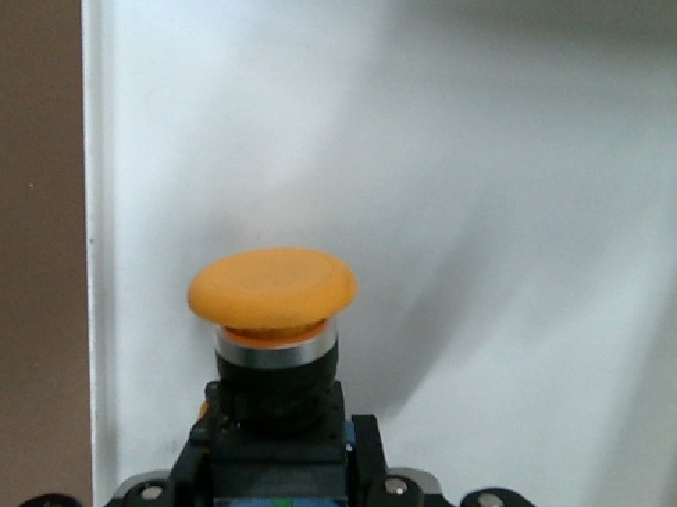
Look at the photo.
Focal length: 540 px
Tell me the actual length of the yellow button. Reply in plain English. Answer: I make the yellow button about 4 cm.
